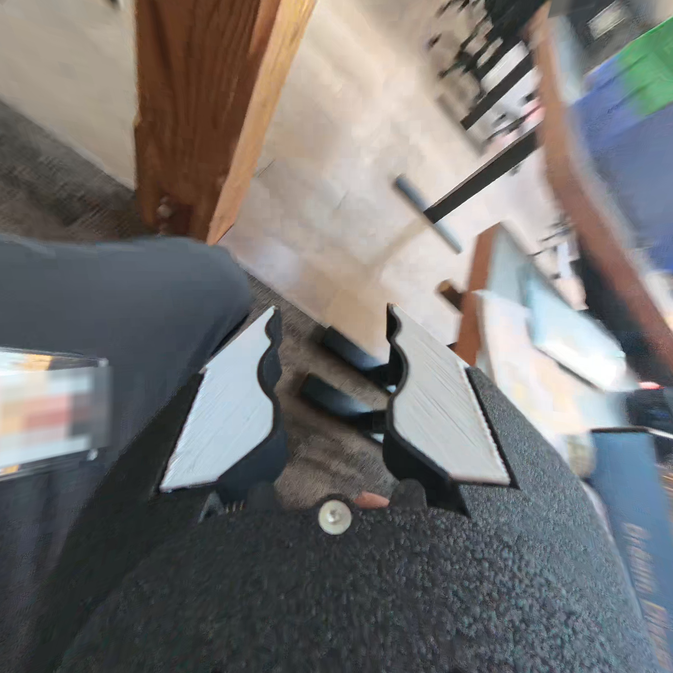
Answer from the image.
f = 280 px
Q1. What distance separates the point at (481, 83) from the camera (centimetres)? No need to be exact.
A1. 242 centimetres

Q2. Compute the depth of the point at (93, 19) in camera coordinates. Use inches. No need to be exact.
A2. 34 inches

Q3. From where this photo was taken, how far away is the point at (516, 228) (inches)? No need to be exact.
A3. 90 inches

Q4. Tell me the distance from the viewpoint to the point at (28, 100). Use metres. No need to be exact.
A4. 0.71 metres

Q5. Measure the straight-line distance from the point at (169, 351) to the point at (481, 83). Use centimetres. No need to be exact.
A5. 340 centimetres

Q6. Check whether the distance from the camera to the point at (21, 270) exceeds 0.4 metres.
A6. no

